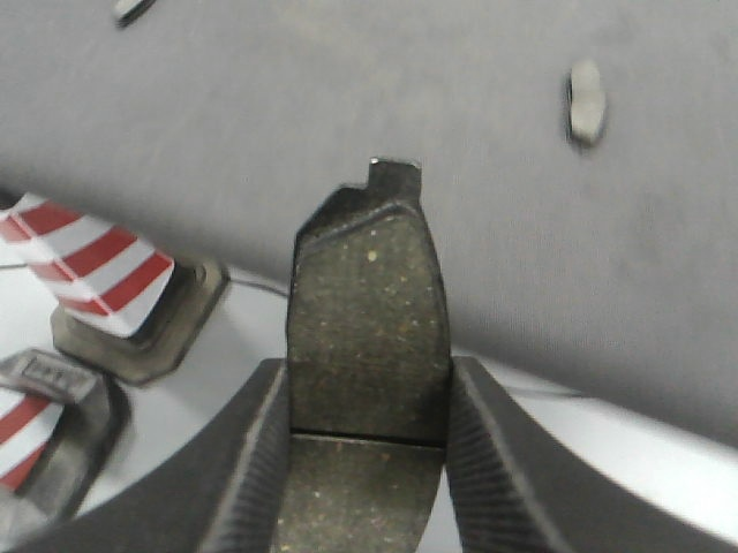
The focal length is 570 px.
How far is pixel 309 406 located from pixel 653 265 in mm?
460

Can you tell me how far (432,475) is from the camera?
125mm

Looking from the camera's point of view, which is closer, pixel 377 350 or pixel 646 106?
pixel 377 350

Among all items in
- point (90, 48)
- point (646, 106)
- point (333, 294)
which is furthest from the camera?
point (90, 48)

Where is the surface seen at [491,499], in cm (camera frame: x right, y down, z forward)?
(1.8, 3.5, 8.3)

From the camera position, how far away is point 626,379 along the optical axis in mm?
472

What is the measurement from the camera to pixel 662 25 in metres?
0.63

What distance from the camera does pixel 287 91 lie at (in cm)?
65.4

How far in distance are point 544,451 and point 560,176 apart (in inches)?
19.99

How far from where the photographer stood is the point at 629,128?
0.57 metres

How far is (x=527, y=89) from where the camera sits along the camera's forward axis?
0.61 meters

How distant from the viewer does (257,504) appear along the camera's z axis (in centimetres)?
8.6

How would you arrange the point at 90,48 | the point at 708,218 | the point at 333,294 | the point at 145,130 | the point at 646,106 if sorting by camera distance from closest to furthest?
the point at 333,294
the point at 708,218
the point at 646,106
the point at 145,130
the point at 90,48

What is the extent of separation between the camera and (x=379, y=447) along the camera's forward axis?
12.5 centimetres

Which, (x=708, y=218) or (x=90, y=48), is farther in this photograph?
(x=90, y=48)

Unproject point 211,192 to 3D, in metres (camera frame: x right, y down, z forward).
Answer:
(-0.165, -0.067, 0.601)

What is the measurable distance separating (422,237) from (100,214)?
59.7cm

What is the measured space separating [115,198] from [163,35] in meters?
0.24

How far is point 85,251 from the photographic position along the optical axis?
1121mm

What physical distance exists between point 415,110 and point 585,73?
6.97 inches

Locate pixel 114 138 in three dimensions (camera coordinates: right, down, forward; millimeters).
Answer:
(-289, -135, 656)

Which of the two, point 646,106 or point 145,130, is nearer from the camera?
point 646,106

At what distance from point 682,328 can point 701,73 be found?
28.7cm
